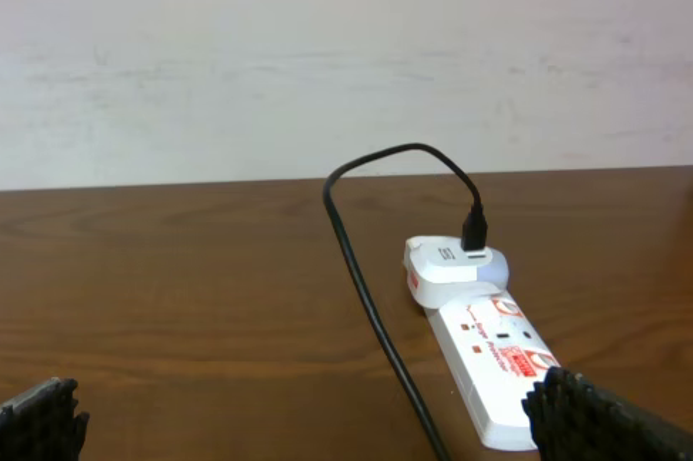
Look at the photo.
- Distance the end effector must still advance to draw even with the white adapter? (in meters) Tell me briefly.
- 0.174 m ahead.
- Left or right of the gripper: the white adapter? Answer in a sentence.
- The answer is right.
